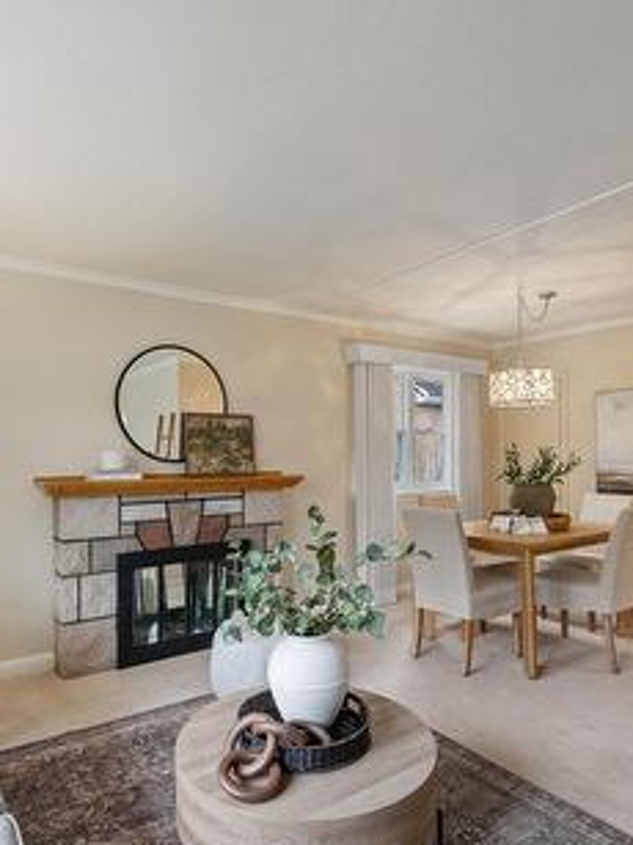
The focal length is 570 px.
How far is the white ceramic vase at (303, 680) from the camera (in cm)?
161.5
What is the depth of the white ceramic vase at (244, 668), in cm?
252.7
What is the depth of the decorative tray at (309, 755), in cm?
154.3
